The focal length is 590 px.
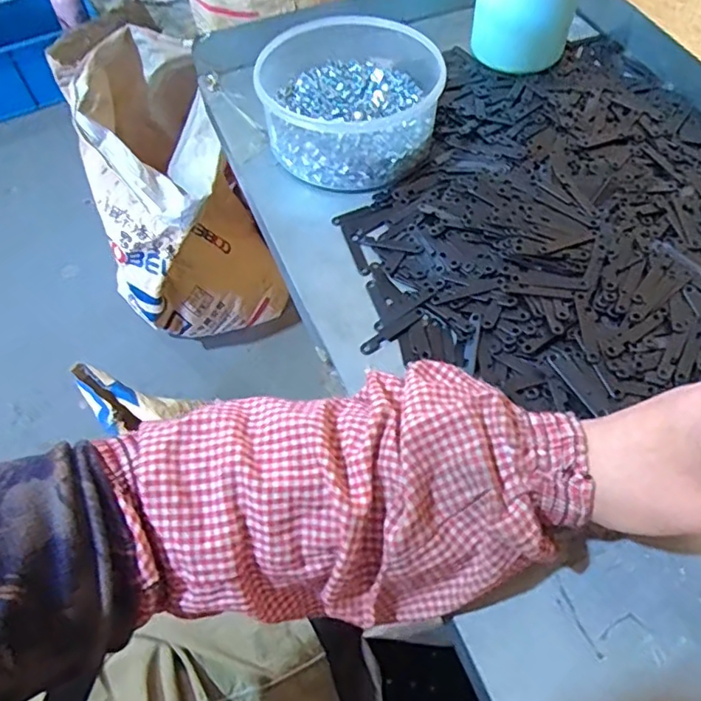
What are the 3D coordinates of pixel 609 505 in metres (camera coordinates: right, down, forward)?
(0.120, 0.072, 0.274)

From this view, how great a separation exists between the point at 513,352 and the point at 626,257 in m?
0.113

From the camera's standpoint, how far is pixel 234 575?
0.282 m

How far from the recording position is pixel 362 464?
0.928 feet

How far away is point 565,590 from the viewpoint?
316 mm

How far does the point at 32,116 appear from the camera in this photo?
1.846 m

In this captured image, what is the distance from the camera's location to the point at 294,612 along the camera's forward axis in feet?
1.078

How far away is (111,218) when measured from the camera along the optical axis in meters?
1.022

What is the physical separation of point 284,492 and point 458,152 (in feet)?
1.126

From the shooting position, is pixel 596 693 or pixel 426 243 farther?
pixel 426 243

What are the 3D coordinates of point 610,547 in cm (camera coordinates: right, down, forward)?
(14.4, 10.9, 32.8)

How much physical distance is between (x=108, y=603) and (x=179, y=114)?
1.164 m

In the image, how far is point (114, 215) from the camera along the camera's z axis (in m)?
1.012

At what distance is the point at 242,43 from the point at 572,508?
527mm

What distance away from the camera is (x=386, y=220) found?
46.3cm

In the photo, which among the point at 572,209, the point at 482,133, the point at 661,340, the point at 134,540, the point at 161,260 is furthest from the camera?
the point at 161,260

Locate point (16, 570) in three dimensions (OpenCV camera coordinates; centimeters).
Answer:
(-13.2, 8.7, 23.5)

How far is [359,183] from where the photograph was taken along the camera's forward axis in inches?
18.84

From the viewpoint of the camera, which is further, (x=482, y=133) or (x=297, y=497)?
(x=482, y=133)

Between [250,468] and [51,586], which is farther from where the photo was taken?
[250,468]

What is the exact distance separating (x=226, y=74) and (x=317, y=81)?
0.124 meters

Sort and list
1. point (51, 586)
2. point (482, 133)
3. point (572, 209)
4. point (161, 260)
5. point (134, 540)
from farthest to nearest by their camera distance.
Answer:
point (161, 260) → point (482, 133) → point (572, 209) → point (134, 540) → point (51, 586)

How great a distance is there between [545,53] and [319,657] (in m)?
0.602
